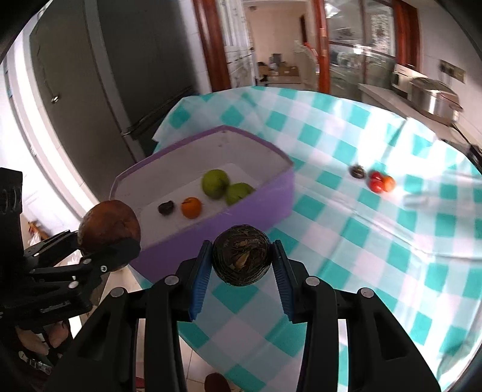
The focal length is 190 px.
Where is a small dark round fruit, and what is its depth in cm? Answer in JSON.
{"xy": [241, 260], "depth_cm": 10.0}
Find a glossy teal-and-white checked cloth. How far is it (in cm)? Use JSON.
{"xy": [245, 336], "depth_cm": 21.2}
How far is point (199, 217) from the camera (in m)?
0.373
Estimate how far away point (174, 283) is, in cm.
7.2
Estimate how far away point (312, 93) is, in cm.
43.2
